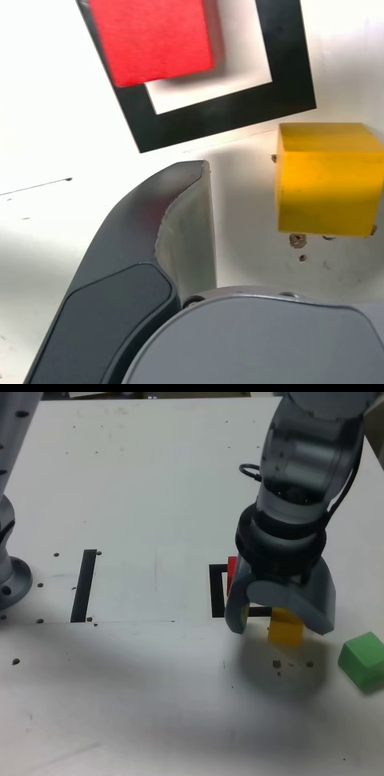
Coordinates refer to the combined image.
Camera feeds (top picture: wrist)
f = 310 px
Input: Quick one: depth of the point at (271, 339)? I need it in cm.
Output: About 5.3 cm.
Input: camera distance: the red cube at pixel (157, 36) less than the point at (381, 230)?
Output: Yes.
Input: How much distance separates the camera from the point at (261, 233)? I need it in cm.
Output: About 19.0 cm.
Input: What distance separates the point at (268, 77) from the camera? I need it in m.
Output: About 0.147 m.
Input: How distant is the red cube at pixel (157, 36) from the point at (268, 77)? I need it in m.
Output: About 0.061 m.
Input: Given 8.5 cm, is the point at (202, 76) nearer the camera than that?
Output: No.
